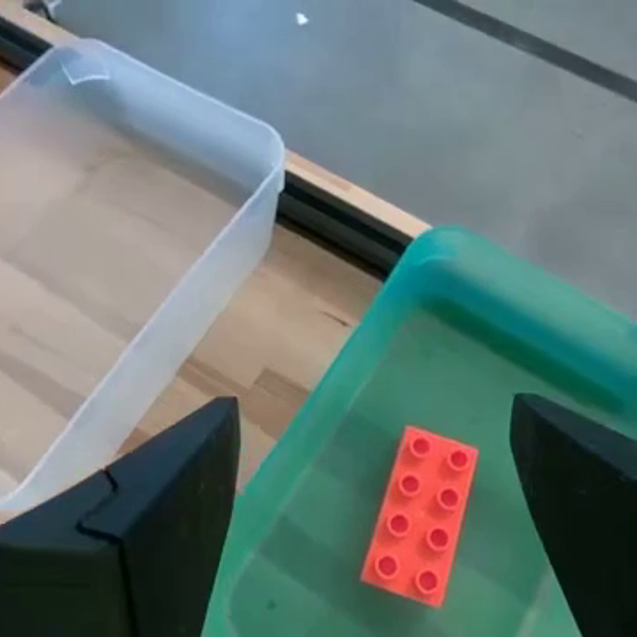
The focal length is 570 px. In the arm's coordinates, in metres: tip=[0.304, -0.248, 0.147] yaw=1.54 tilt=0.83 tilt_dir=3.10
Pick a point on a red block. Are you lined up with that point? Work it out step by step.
Red block: at (420, 514)
Where the gripper would land, going straight down: (347, 523)
Gap right in the image: about 0.029 m
Gap up in the image: about 0.001 m
Image right, in the arm's axes = (cos(yaw), sin(yaw)) = (cos(1.54), sin(1.54)) = (0.031, 1.000)
Image up, in the arm's axes = (-sin(yaw), cos(yaw)) = (-1.000, 0.031)
Move = gap right * image right + gap up * image up = 0.029 * (0.031, 1.000) + 0.001 * (-1.000, 0.031) = (0.000, 0.029) m
New position = tip + move = (0.304, -0.248) + (0.000, 0.029) = (0.304, -0.219) m
Length of the move = sqrt(0.000^2 + 0.029^2) = 0.029 m
Lined up (within 0.02 m)? 0.029 >= 0.02, so no
